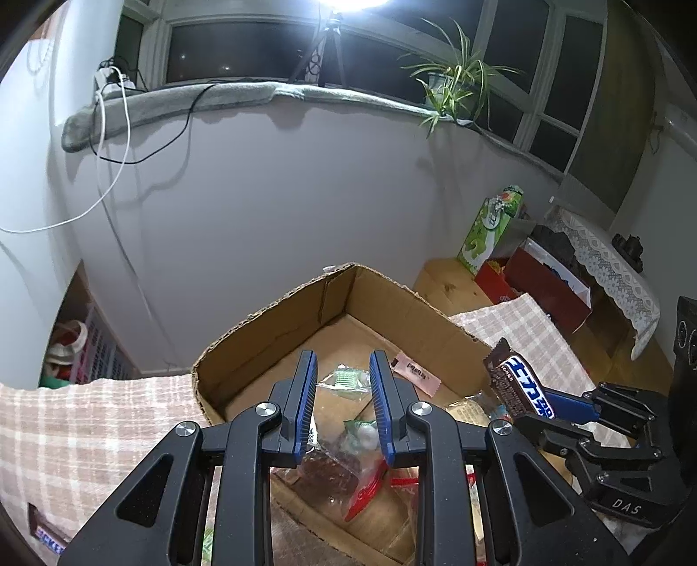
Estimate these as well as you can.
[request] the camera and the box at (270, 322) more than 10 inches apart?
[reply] No.
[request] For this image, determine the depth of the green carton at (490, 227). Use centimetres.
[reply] It's 72.1 centimetres away.
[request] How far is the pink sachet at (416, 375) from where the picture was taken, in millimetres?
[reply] Estimated at 221 millimetres.
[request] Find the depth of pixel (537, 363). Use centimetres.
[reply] That's 26.3 centimetres.
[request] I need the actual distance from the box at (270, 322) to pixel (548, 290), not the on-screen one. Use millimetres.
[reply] My estimate is 763 millimetres.
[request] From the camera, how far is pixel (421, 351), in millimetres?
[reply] That's 226 millimetres.
